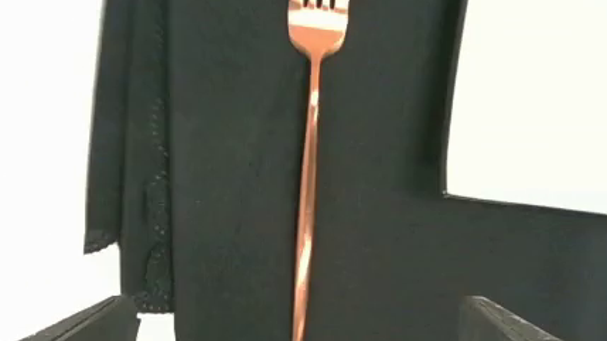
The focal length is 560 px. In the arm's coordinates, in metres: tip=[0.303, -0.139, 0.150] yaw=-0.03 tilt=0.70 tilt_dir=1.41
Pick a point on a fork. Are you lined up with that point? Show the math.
Fork: pixel (317, 7)
Going straight down, the gripper lands at: (285, 220)
Error right in the image: about 0.017 m
Error up in the image: about 0.102 m
Image right, in the arm's axes = (cos(yaw), sin(yaw)) = (cos(-0.03), sin(-0.03)) = (1.000, -0.030)
Image up, in the arm's axes = (-sin(yaw), cos(yaw)) = (0.030, 1.000)
Move = error right * image right + error up * image up = 0.017 * (1.000, -0.030) + 0.102 * (0.030, 1.000) = (0.020, 0.101) m
New position = tip + move = (0.303, -0.139) + (0.020, 0.101) = (0.323, -0.038) m
Length of the move = sqrt(0.020^2 + 0.101^2) = 0.103 m
Lined up (within 0.02 m)? 0.103 >= 0.02, so no
